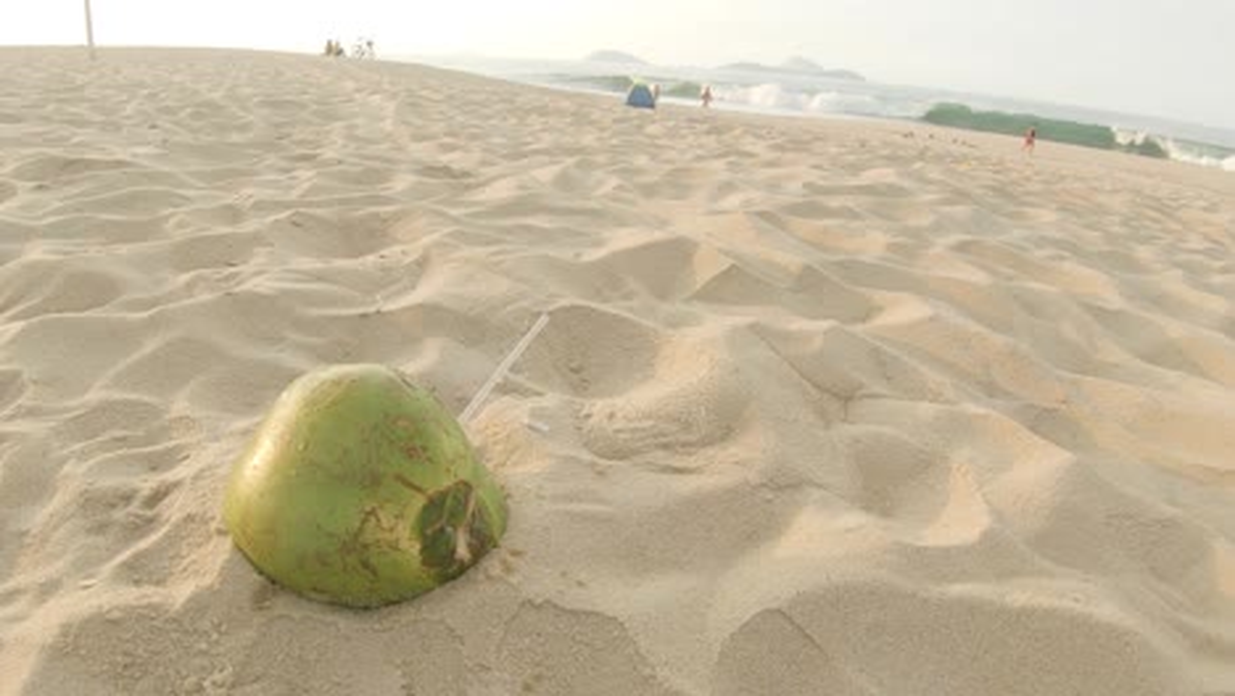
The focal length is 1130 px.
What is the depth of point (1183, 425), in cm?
105.7
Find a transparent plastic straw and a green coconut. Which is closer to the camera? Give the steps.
Transparent plastic straw: pixel (502, 370), depth ≈ 100.8 cm
Green coconut: pixel (362, 491), depth ≈ 69.6 cm
Compare the depths: 69.6 < 100.8
Closer to the camera: green coconut
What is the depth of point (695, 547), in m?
0.80
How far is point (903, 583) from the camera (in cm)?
76.3
